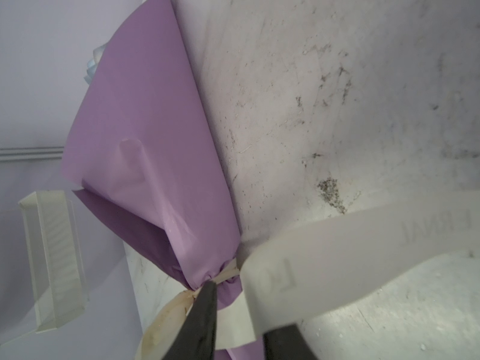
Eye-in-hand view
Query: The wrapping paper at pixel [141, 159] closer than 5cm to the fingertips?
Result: No.
